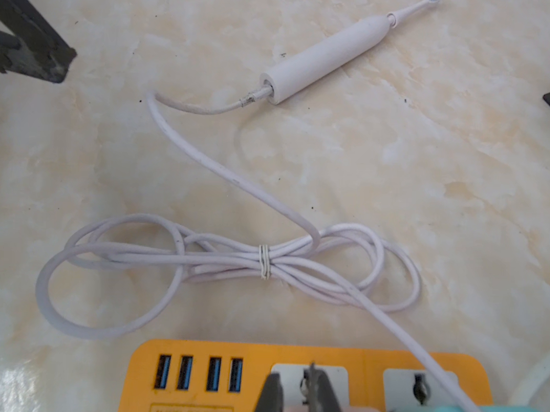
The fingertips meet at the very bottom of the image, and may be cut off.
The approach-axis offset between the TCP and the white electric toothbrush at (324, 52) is 23.9 centimetres.
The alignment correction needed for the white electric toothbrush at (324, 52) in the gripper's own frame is 2.2 centimetres to the right and 5.9 centimetres up.
